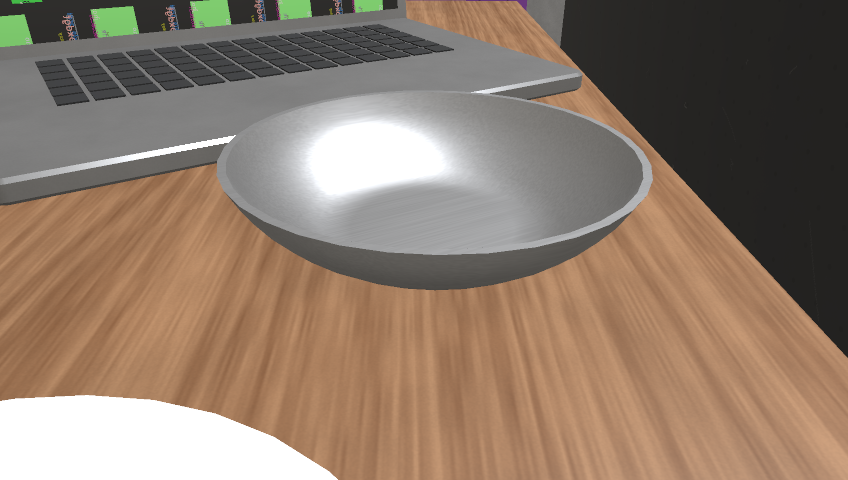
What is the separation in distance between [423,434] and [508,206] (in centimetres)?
12.5

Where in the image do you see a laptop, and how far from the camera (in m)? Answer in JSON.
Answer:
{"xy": [210, 78], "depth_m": 0.393}

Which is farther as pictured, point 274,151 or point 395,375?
point 274,151

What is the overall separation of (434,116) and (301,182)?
0.074 meters

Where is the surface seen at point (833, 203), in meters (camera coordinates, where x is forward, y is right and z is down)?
(0.284, 0.182, -0.016)

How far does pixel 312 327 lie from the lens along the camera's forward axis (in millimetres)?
195

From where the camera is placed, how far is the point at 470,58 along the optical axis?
0.450m

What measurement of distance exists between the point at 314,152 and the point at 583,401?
15.6cm

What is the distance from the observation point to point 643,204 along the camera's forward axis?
27.3 cm

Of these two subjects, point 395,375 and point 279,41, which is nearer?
point 395,375

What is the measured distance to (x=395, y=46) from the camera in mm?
476

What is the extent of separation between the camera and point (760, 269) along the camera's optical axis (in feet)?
0.746

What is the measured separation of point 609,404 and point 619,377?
0.039 feet

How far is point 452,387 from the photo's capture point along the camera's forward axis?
0.172 metres

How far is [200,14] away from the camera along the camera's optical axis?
489mm

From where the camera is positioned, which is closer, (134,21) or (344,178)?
(344,178)

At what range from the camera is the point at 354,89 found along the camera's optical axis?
0.379 m

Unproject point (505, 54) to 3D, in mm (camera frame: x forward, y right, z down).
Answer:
(462, 59, -134)
